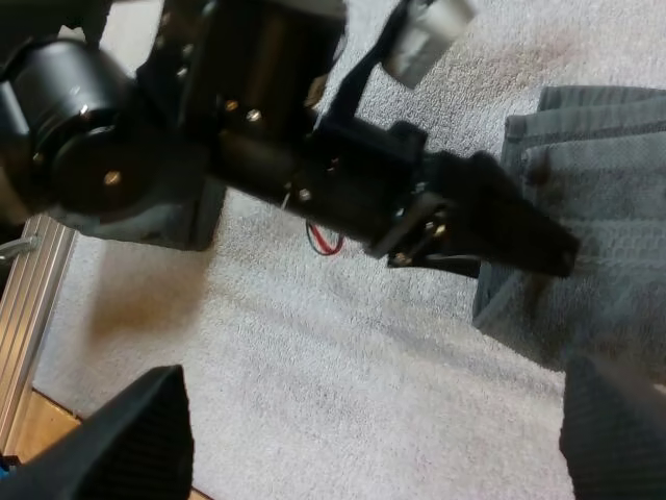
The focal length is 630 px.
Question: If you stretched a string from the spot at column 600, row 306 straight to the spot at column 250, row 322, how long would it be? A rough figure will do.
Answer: 27 cm

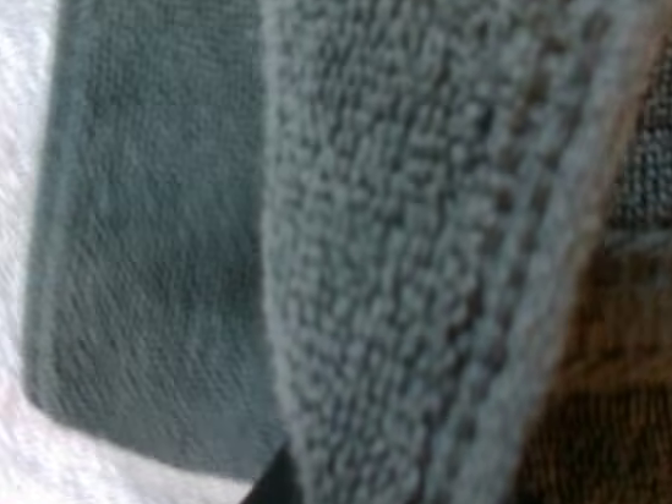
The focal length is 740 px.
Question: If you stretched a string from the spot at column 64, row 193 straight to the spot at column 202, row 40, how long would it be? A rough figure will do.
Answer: 4 cm

